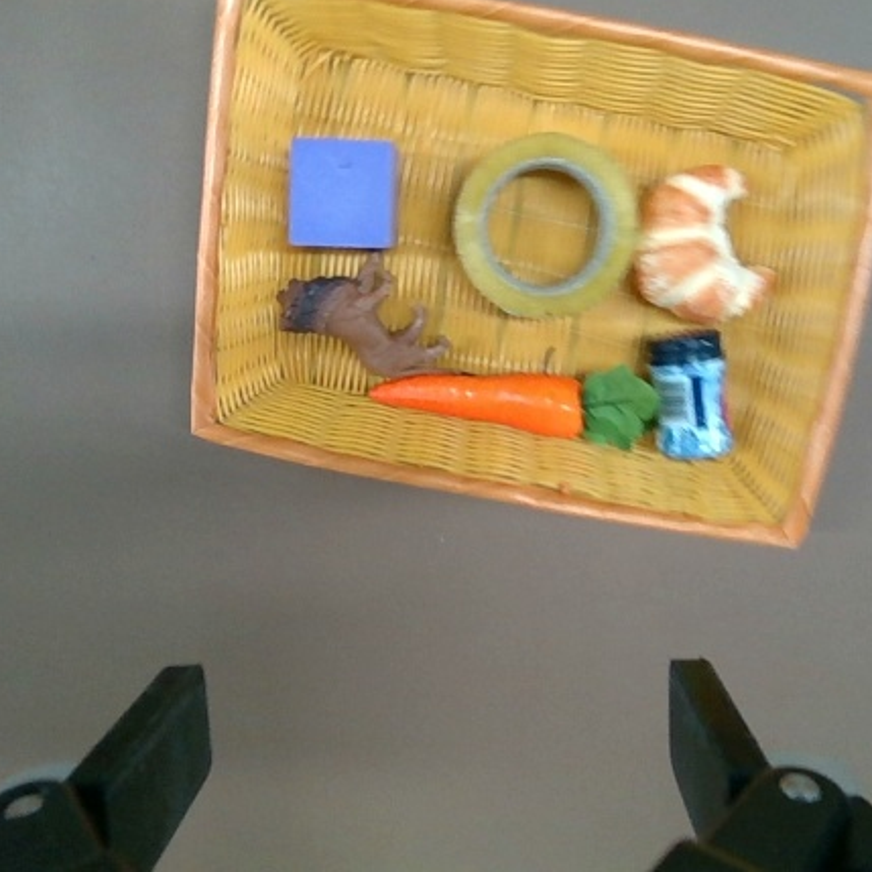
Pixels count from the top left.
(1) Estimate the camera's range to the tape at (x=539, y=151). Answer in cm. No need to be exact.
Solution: The camera is 47 cm from the tape at (x=539, y=151).
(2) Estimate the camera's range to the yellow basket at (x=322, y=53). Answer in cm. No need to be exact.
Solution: The camera is 50 cm from the yellow basket at (x=322, y=53).
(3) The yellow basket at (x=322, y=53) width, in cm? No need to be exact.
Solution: Best guess: 40 cm.
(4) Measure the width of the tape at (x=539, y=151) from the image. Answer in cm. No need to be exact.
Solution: About 11 cm.
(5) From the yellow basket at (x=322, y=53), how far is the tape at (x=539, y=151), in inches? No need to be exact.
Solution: About 6 in apart.
